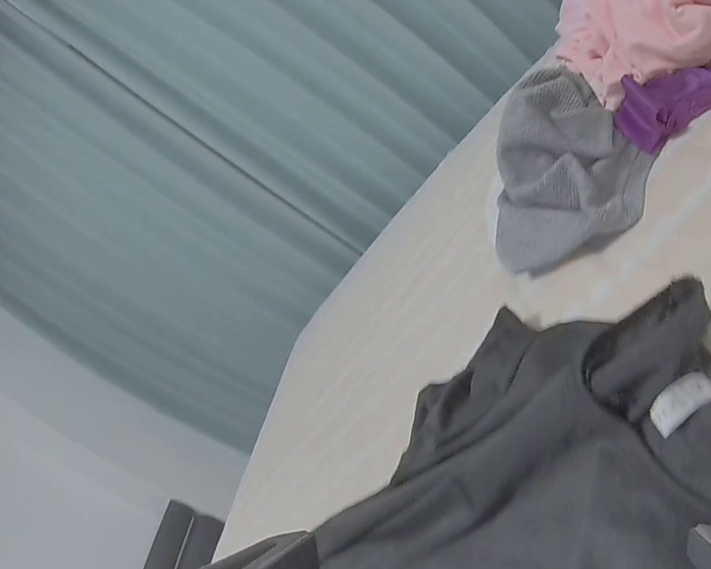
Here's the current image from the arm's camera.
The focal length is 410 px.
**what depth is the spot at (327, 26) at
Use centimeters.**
133.6

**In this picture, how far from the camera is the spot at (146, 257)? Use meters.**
1.930

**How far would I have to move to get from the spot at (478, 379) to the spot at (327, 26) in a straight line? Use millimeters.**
1443

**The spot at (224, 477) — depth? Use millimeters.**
2394

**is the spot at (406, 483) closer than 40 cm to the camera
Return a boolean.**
True

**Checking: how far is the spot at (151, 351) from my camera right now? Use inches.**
88.1

